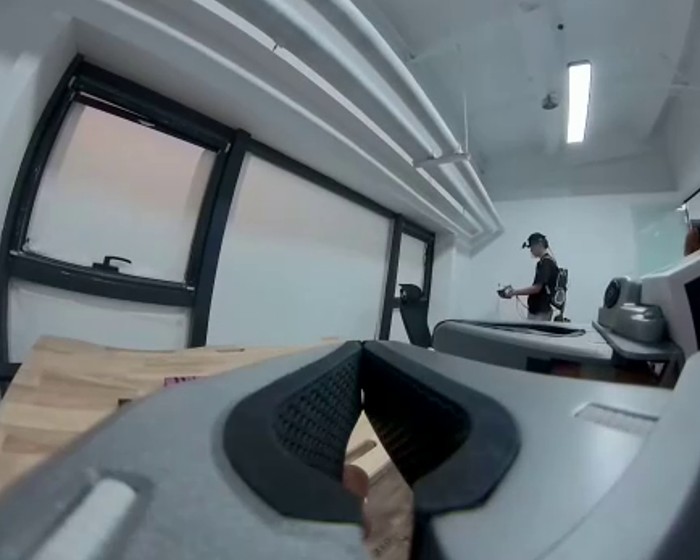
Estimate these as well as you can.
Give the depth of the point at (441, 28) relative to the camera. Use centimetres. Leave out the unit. 128
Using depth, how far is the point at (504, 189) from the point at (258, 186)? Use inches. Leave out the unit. 143
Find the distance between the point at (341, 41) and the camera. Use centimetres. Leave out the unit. 72
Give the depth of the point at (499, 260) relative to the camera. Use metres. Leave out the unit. 3.24
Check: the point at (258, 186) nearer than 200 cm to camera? Yes
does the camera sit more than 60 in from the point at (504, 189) Yes
